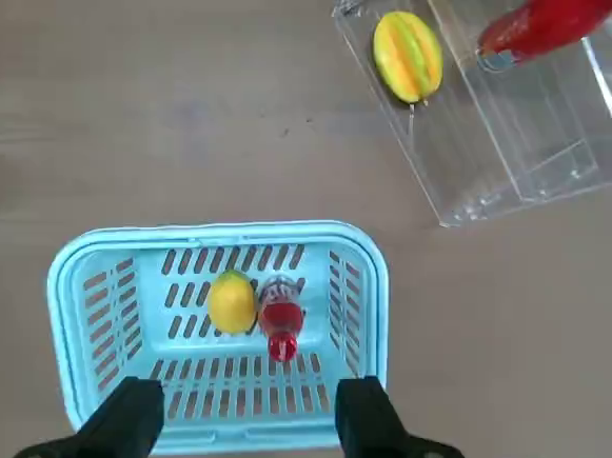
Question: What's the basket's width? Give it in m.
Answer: Looks like 0.320 m.

